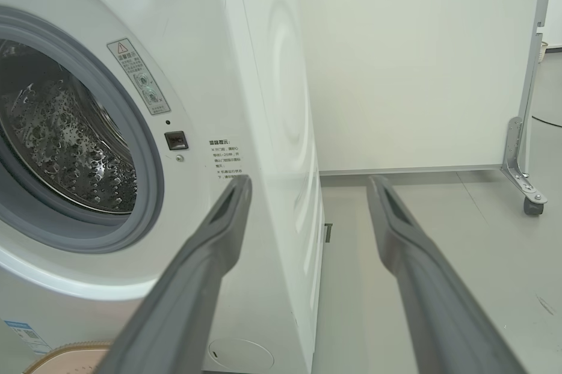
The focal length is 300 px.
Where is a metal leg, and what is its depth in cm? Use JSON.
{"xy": [536, 200], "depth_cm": 80.2}
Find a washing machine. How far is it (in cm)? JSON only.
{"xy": [111, 90], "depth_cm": 31.6}
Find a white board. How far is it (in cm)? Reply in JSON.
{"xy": [419, 6], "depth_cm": 76.9}
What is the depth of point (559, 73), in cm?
202.6
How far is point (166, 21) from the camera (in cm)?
26.2
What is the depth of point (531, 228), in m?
0.786
